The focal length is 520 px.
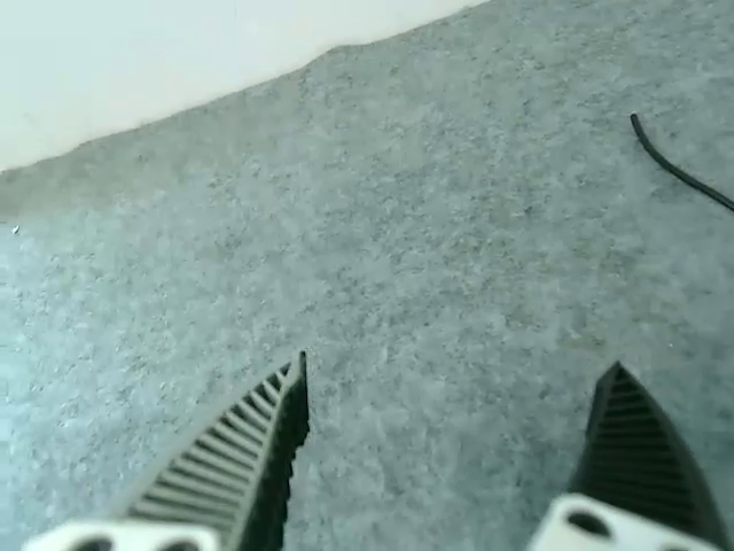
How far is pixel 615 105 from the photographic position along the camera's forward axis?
279 millimetres

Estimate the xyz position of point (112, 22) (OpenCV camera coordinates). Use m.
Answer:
(-0.198, -0.199, 0.409)

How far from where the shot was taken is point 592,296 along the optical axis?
0.220m

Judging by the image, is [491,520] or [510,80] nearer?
[491,520]

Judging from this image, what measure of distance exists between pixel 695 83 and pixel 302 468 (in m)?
0.273

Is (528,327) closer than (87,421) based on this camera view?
Yes

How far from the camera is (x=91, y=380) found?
29.5 cm

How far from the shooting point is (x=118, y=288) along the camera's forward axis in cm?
33.4

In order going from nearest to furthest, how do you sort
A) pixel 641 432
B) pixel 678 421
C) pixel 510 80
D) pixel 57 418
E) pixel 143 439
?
pixel 641 432
pixel 678 421
pixel 143 439
pixel 57 418
pixel 510 80

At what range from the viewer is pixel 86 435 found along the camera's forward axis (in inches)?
10.72

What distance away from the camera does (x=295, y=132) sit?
1.205 ft

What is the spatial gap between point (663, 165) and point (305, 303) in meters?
0.186

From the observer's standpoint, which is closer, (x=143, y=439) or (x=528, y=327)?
(x=528, y=327)

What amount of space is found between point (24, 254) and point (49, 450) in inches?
7.48

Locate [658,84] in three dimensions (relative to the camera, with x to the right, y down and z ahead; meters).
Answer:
(0.157, -0.102, 0.276)

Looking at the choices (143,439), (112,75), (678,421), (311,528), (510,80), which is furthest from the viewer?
(112,75)

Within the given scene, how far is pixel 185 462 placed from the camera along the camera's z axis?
89 mm

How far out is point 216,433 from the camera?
0.314 ft

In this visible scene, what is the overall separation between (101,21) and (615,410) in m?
0.459

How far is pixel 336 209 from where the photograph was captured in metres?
0.306

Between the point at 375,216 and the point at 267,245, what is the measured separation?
0.223 ft

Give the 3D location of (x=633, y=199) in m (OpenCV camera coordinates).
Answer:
(0.125, -0.035, 0.240)

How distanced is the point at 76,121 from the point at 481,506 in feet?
1.536
